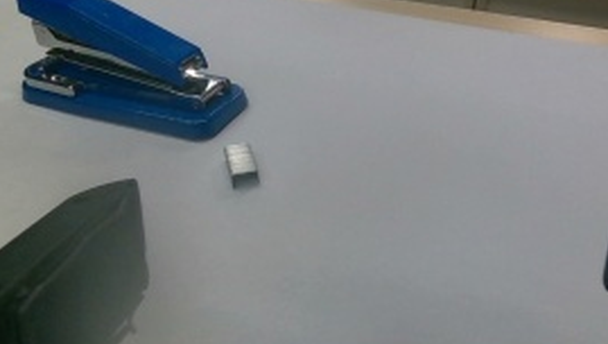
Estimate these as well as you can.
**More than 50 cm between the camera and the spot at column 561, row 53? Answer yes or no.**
No

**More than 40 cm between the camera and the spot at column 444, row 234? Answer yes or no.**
No

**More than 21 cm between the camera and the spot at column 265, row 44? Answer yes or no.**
Yes

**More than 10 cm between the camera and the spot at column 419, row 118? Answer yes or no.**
Yes

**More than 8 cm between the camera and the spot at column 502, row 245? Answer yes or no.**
Yes

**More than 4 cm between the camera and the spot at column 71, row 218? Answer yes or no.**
Yes

